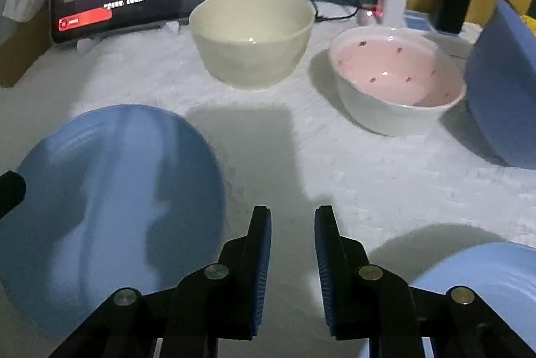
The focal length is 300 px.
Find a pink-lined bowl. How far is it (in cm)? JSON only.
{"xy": [397, 80], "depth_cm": 29.3}
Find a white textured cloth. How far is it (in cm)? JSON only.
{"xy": [419, 198], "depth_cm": 21.5}
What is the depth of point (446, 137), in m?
0.258
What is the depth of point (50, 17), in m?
0.308
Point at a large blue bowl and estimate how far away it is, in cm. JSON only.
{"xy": [520, 100], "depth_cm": 16.4}
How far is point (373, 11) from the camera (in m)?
0.370
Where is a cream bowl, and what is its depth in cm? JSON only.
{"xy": [253, 27], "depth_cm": 32.2}
